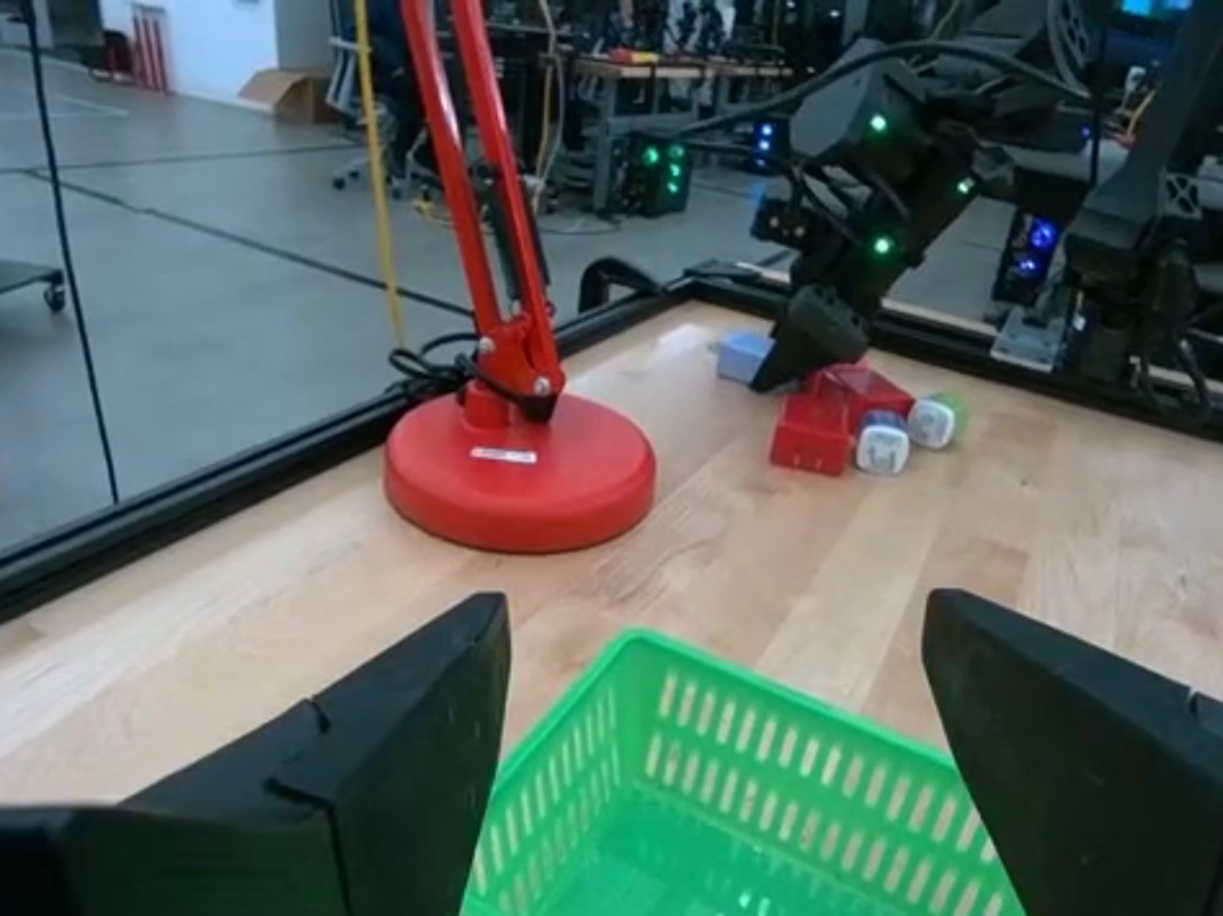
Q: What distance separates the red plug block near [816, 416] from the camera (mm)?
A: 517
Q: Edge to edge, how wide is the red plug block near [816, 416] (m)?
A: 0.044
